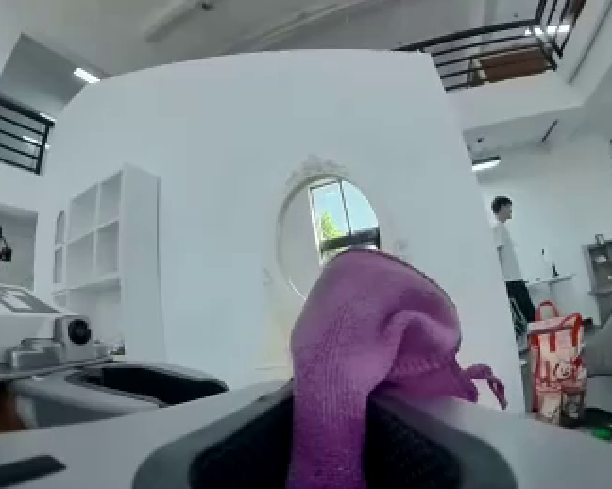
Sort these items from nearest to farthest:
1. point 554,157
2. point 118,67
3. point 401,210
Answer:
point 401,210
point 554,157
point 118,67

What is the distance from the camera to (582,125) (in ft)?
8.175

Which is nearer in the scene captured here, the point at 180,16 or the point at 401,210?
the point at 401,210

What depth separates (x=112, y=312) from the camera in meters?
1.633

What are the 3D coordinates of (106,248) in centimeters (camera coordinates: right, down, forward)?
(-115.5, 2.5, 148.4)

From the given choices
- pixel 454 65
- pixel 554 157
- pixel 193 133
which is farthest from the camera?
pixel 554 157

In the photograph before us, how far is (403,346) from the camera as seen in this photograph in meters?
0.104

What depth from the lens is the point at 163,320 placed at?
1.502 m

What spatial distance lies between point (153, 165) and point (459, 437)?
79.89 inches

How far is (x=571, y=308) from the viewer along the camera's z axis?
8.465 ft

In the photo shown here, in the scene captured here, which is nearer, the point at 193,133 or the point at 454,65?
the point at 193,133

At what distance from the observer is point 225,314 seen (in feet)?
4.365

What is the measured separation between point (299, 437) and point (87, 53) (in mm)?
5544

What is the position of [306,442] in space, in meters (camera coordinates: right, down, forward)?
(-0.001, 0.070, 0.090)

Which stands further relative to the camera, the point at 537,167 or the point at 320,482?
the point at 537,167

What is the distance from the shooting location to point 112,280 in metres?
1.398

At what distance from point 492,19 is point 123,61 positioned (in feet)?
19.374

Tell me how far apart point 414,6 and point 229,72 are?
453.0cm

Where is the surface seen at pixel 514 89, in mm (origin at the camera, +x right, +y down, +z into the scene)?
(2038, -1537, 2179)

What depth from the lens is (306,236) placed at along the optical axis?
4.073 feet

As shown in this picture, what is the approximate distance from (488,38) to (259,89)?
2981 mm

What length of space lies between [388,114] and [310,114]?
0.375 m

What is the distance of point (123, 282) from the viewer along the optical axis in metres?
1.358
